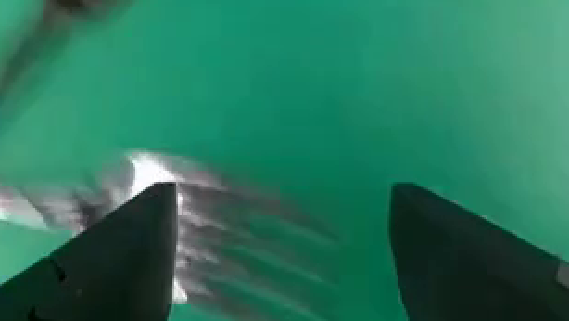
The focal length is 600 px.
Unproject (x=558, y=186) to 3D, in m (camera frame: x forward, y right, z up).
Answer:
(0.114, 0.049, -0.004)

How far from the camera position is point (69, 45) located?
137mm

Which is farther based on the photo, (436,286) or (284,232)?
(284,232)

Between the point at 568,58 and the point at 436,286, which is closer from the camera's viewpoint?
the point at 436,286

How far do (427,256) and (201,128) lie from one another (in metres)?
0.057

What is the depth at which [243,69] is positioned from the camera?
0.418ft

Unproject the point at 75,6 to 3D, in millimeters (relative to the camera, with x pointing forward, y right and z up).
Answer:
(137, -50, 36)

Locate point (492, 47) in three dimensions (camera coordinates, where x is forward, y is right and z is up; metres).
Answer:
(0.117, 0.039, 0.022)

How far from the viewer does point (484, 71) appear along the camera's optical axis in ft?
0.384

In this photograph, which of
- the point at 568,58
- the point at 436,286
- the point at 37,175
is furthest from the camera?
the point at 37,175

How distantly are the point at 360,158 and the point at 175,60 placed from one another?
0.045 meters

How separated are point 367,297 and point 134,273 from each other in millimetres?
58

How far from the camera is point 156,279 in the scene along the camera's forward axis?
3.48 inches

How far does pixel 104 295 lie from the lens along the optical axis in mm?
66

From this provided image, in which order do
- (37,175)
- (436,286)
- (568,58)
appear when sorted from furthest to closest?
1. (37,175)
2. (568,58)
3. (436,286)

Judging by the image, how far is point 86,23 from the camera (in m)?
0.136

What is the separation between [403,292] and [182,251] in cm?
4.9

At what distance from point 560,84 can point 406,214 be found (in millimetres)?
41

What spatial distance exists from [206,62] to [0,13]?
0.185 feet

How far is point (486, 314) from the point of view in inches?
3.07

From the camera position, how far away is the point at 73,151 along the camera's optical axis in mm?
136

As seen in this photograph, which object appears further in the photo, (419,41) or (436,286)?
(419,41)

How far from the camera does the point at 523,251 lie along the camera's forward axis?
0.270ft
